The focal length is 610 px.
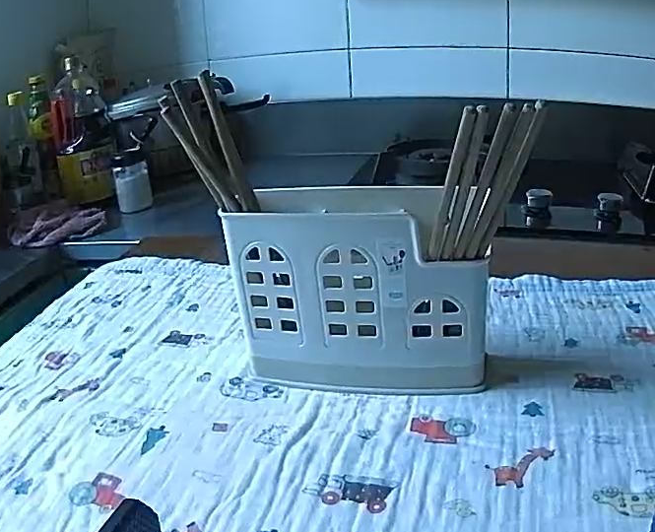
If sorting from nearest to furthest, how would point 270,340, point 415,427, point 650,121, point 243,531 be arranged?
1. point 243,531
2. point 415,427
3. point 270,340
4. point 650,121

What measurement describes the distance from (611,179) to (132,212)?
2.852 feet

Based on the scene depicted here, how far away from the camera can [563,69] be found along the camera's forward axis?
112.9 centimetres

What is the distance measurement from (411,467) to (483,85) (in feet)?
3.284

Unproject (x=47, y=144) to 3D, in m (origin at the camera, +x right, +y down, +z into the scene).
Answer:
(-0.566, -0.255, 1.120)

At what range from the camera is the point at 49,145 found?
3.674 ft

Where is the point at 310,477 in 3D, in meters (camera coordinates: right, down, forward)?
(-0.012, 0.134, 0.373)

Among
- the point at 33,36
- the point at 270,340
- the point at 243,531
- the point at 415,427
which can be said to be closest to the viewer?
the point at 243,531

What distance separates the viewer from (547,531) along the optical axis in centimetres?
30.4

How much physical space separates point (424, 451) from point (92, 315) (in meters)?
0.426

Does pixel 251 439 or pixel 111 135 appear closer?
pixel 251 439

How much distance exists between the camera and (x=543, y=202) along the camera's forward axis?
0.848m

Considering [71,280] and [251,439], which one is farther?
[71,280]

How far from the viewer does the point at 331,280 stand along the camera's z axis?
1.421ft

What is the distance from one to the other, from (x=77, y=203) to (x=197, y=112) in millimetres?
773

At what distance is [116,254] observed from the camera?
931 mm

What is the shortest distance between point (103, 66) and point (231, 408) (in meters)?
1.178

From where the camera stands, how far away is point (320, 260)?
16.88 inches

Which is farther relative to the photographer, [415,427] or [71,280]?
[71,280]

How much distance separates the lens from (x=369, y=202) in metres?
0.467

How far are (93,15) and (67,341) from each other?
1.090 metres

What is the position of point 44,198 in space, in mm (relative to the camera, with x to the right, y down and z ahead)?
(-548, -141, 1082)

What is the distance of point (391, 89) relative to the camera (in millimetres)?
1252
